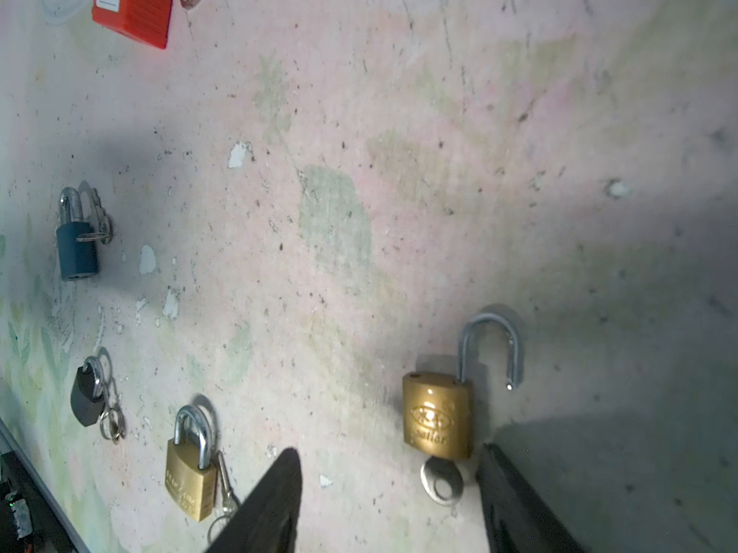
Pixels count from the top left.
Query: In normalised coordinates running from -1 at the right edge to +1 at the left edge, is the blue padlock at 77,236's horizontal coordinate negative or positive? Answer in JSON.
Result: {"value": "positive"}
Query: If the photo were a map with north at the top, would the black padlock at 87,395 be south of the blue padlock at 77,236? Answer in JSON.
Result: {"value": "yes"}
